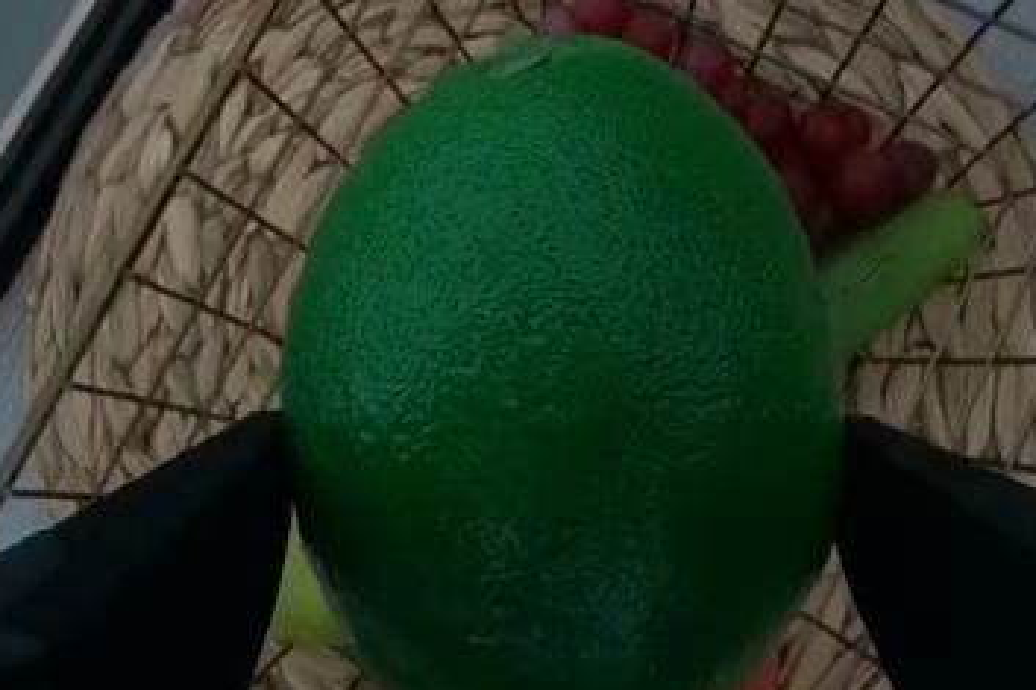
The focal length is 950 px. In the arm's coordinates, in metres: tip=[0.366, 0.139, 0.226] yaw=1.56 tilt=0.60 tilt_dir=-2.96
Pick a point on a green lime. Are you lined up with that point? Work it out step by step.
Green lime: at (556, 441)
Where the gripper would land if it went straight down: (575, 468)
Error right in the image: about 0.000 m
Error up in the image: about 0.000 m
Image right, in the arm's axes = (cos(yaw), sin(yaw)) = (cos(1.56), sin(1.56)) = (0.011, 1.000)
Image up, in the arm's axes = (-sin(yaw), cos(yaw)) = (-1.000, 0.011)
Move = error right * image right + error up * image up = 0.000 * (0.011, 1.000) + 0.000 * (-1.000, 0.011) = (0.000, 0.000) m
Target = tip + move = (0.366, 0.139) + (0.000, 0.000) = (0.366, 0.139) m
Length of the move = sqrt(0.000^2 + 0.000^2) = 0.000 m
Lined up (within 0.02 m)? 0.000 < 0.02, so yes
